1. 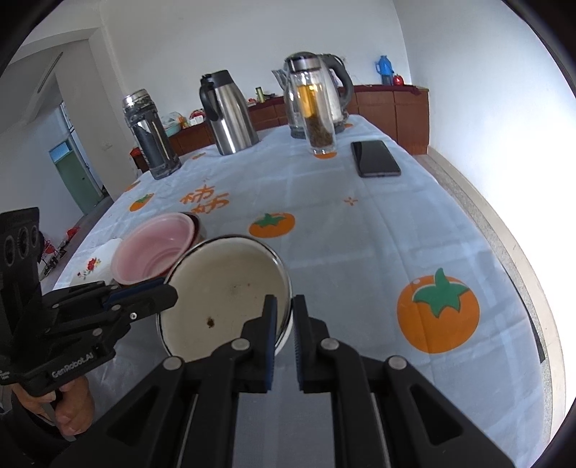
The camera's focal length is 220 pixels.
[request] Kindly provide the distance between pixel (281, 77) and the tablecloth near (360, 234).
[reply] about 49.0 cm
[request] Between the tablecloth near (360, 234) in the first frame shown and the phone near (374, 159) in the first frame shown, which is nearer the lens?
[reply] the tablecloth
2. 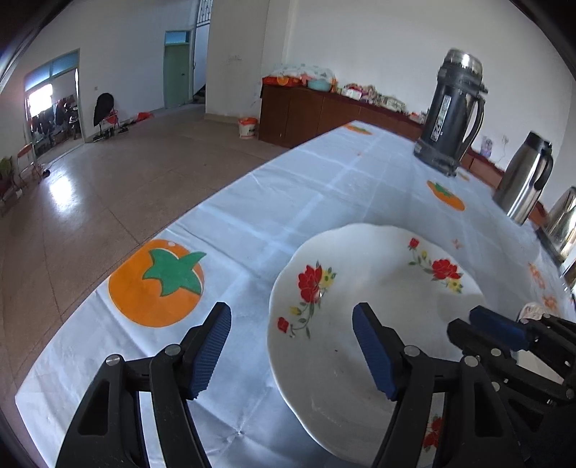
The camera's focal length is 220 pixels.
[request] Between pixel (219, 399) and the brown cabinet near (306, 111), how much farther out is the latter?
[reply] about 198.0 cm
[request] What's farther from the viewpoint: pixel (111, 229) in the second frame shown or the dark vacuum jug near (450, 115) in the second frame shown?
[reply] pixel (111, 229) in the second frame shown
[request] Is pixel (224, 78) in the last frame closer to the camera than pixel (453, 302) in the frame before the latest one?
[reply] no
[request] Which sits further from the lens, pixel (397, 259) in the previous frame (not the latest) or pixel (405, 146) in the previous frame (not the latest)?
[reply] pixel (405, 146) in the previous frame (not the latest)
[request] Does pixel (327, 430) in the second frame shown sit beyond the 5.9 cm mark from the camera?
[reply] yes
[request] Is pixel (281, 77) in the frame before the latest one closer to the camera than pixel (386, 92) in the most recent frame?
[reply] yes
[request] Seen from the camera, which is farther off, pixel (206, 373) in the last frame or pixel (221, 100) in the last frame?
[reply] pixel (221, 100) in the last frame
